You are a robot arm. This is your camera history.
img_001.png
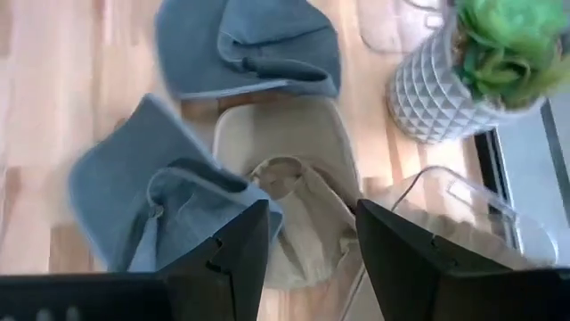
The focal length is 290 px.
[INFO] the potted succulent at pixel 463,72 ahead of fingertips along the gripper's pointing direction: 20 centimeters.
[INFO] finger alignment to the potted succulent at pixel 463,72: Right: 16 centimeters and up: 4 centimeters.
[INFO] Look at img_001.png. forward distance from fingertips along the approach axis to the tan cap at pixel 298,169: 21 centimeters.
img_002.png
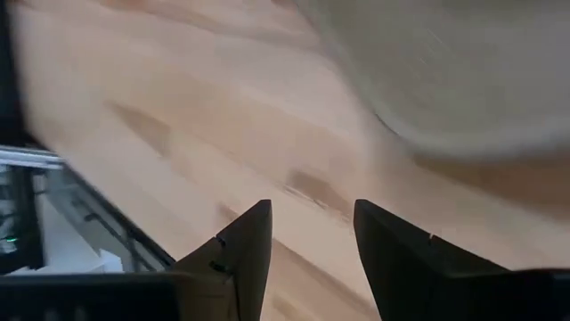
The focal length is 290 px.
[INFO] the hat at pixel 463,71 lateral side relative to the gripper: Right.
